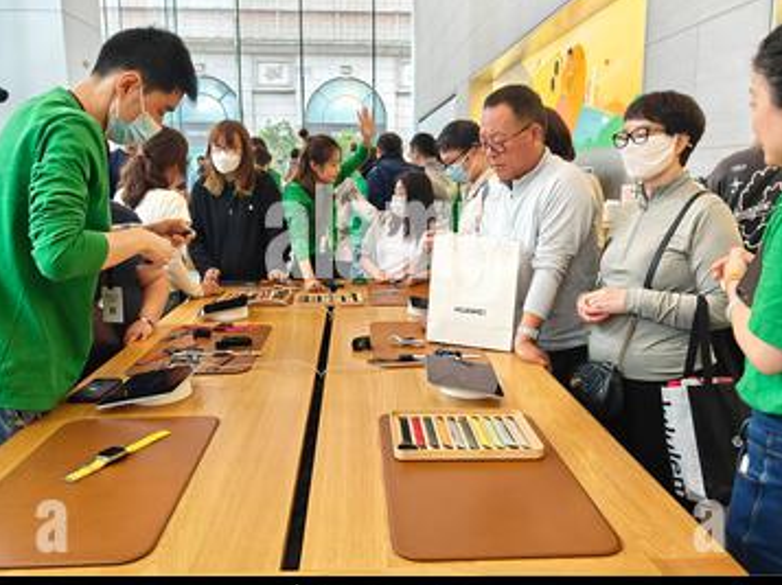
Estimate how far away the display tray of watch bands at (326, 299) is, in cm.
254.1
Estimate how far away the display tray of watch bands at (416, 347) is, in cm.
182.7
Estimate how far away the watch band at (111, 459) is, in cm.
109.9
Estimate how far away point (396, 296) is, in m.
2.611
